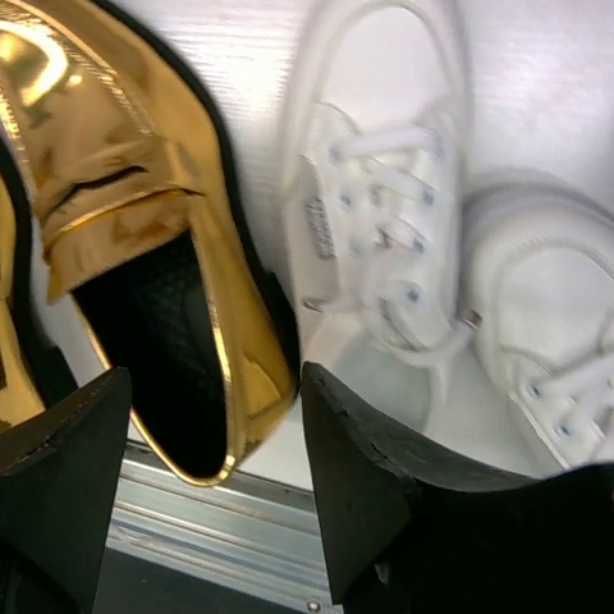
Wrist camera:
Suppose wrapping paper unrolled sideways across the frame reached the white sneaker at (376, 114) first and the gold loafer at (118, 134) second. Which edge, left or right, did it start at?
right

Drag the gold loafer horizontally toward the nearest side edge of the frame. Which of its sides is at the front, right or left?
left

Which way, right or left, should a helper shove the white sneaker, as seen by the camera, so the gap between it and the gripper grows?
right

